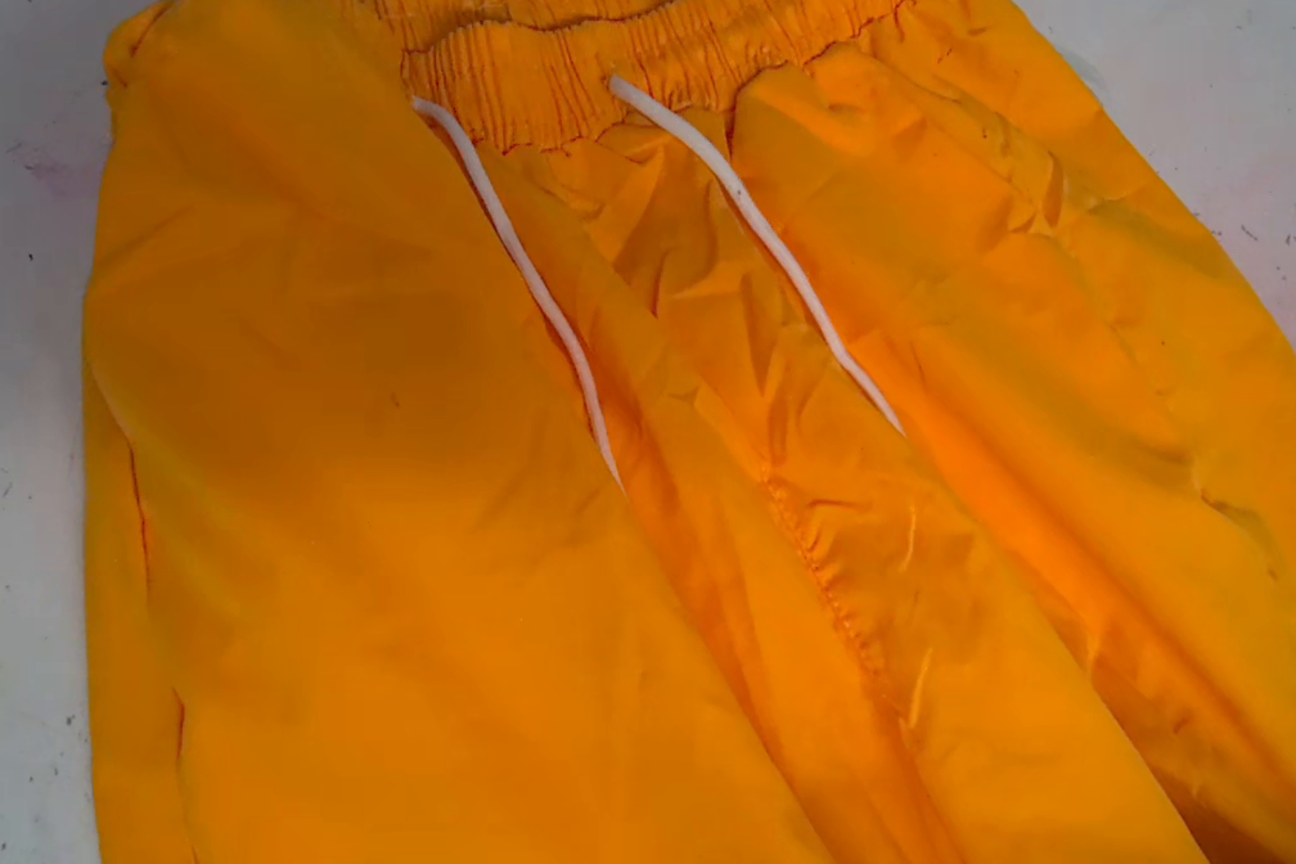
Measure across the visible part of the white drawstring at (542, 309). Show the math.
Physical span ≈ 12.5 cm
Endpoints: (431, 101), (609, 435)
Apparent span = √((609 − 431)² + (435 − 101)²) = 378 px
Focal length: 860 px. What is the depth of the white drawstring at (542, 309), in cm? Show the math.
Distance from the camera = focal length × physical span / apparent span = 860 × 12.5 / 378 = 28.4 cm
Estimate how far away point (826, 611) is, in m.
0.304
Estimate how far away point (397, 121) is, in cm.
26.7
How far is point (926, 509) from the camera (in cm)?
30.0
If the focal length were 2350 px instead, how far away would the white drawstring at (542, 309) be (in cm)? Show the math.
Distance from the camera = focal length × physical span / apparent span = 2350 × 12.5 / 378 = 77.7 cm
